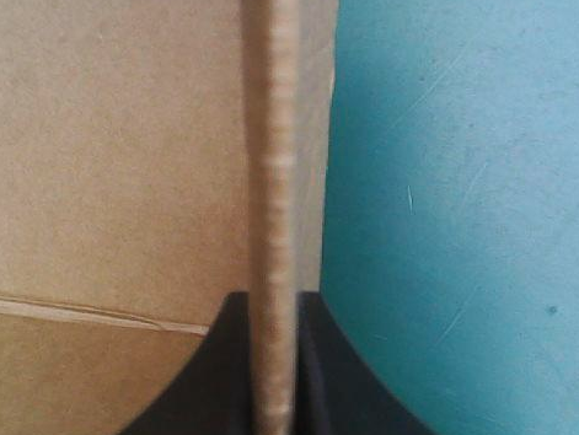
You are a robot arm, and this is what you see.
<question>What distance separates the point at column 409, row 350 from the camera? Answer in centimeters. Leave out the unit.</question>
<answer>28.5</answer>
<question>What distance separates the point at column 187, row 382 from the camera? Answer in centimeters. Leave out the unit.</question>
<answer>8.6</answer>
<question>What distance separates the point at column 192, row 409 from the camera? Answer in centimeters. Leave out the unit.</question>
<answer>7.9</answer>
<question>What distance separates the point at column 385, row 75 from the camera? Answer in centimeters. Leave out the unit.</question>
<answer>29.0</answer>
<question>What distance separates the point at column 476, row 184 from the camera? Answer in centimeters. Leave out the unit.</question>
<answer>28.0</answer>
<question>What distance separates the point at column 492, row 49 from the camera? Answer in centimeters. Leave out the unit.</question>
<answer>28.0</answer>
